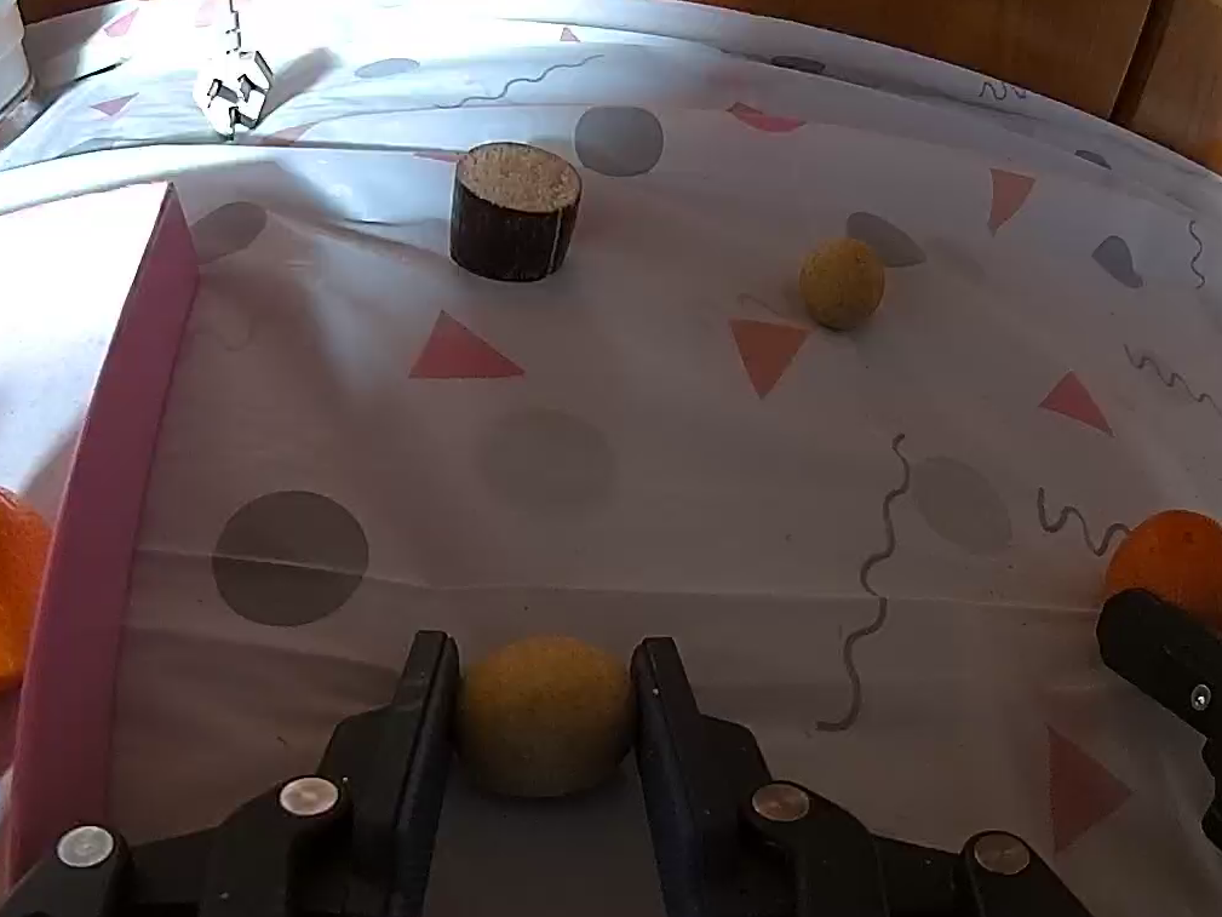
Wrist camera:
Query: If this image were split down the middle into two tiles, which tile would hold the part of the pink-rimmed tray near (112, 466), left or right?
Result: Left.
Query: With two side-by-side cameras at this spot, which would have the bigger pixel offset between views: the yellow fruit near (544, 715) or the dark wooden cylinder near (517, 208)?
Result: The yellow fruit.
